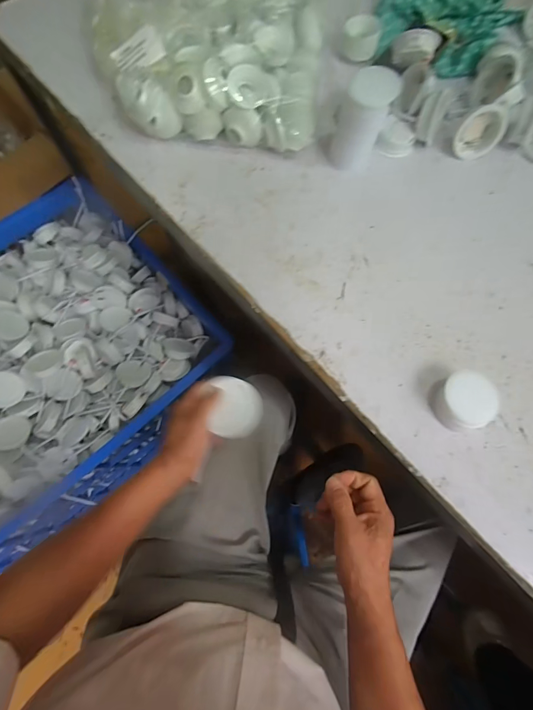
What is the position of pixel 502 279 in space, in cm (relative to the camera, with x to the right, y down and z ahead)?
(33.3, -10.7, 49.1)

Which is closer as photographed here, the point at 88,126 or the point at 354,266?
the point at 354,266

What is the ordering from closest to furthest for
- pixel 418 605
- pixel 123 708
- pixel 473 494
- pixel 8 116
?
pixel 123 708, pixel 473 494, pixel 418 605, pixel 8 116

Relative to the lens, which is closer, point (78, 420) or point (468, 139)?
point (468, 139)

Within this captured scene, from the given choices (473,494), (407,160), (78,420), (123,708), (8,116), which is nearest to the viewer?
(123,708)

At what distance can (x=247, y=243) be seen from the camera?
48.8 centimetres

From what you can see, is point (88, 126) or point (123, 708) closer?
point (123, 708)

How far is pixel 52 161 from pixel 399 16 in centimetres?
109.5

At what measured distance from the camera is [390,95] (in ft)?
1.50

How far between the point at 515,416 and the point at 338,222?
1.127 ft

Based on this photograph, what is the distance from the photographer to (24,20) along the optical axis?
0.58 meters

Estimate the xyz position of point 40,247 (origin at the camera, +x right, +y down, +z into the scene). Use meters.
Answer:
(-0.546, -0.258, 0.838)

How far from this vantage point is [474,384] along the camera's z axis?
0.40 metres

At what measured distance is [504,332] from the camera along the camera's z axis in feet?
1.52

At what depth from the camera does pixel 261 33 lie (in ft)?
1.66

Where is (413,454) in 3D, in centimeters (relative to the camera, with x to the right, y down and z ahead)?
(17.3, 11.7, 40.9)

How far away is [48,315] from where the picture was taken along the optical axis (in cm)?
77.3

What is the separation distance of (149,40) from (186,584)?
712 millimetres

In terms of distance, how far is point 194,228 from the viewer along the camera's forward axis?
0.49 metres

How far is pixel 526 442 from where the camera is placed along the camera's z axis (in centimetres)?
41.8

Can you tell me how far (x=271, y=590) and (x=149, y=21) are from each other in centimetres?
77.7

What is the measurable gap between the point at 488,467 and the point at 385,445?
120mm

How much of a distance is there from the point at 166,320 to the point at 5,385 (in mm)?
361
